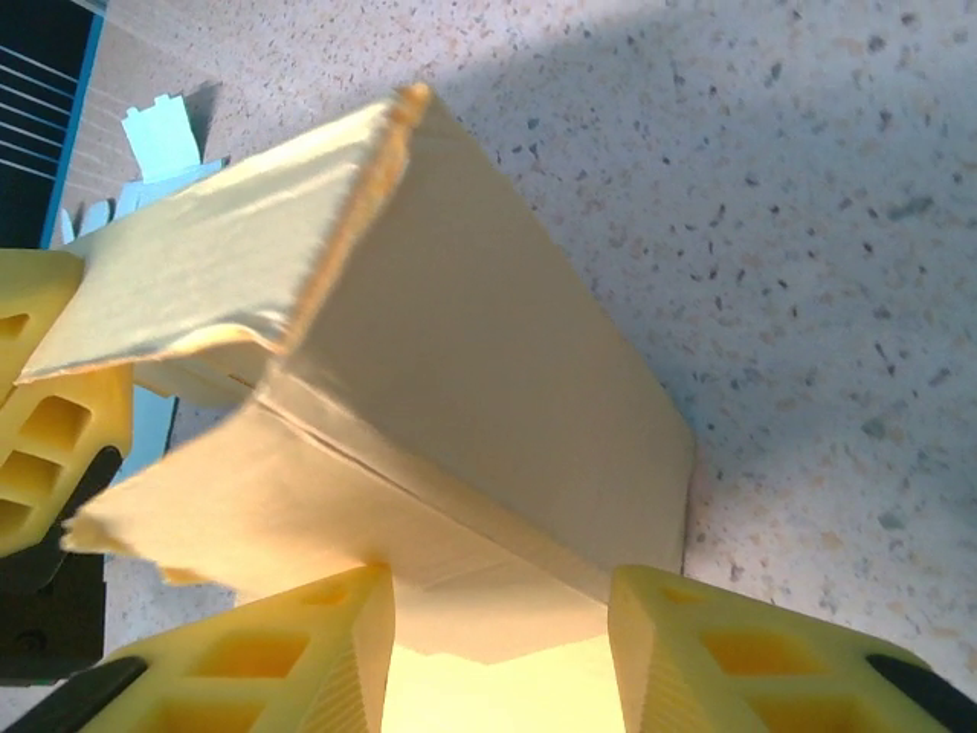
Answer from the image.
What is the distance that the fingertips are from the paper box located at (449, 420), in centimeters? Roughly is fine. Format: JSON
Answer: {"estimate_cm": 4}
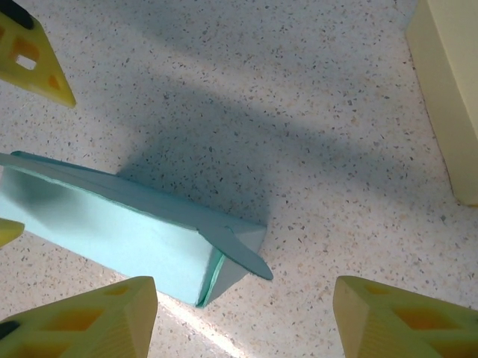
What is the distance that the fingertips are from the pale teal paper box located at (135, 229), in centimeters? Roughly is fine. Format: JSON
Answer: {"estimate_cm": 8}
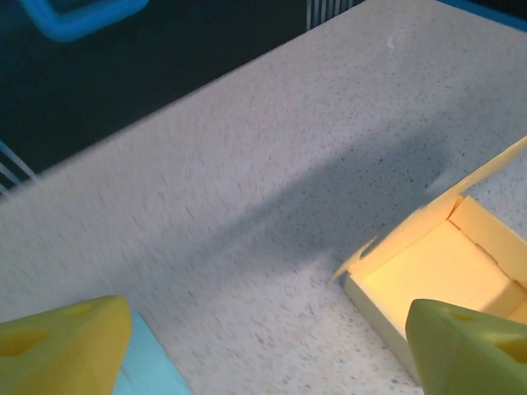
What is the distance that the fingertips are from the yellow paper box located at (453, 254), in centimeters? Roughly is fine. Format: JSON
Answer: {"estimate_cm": 30}
